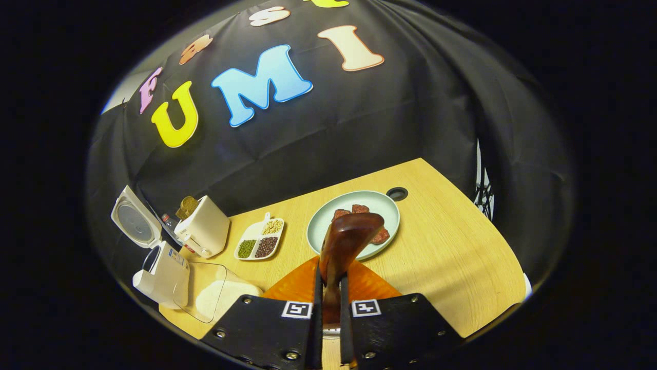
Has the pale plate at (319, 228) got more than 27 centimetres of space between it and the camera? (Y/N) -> Y
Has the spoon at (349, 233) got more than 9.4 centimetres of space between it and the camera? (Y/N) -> N
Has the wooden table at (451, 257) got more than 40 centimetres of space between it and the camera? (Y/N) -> N
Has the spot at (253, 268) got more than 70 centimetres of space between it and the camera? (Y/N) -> N
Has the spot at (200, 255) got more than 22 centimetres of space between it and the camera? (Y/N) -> Y
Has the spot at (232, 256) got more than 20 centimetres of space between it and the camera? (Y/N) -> Y
